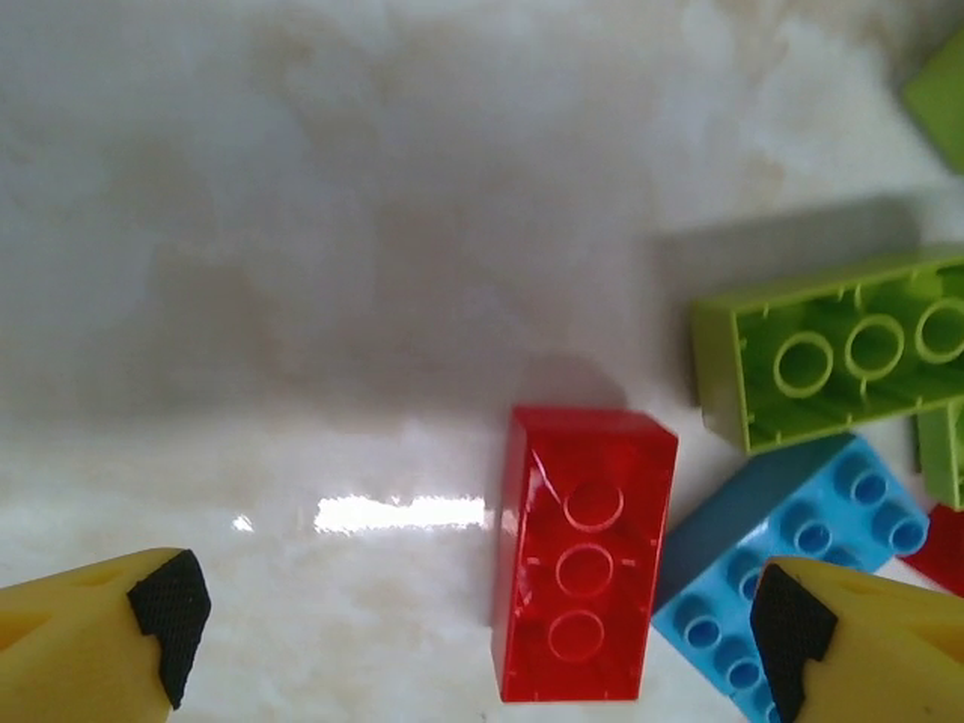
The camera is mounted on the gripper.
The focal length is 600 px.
If the photo were read like a map with north at the top, which of the long lime green brick at (811, 357) or the light blue brick at (824, 500) would be further north?
the long lime green brick
A scan reads the image's pixels row by row starting from the bottom. Which does it reach first, the light blue brick at (824, 500) or the lime green lego at (936, 94)?
the light blue brick
A puck slides from the lime green lego at (936, 94) horizontally toward the right border of the image. Will it go over the image's central vertical line?
no
If the gripper pushed the lime green lego at (936, 94) sideways away from itself, which way would the lime green lego at (936, 94) slide, left or right, from the camera's view?
right
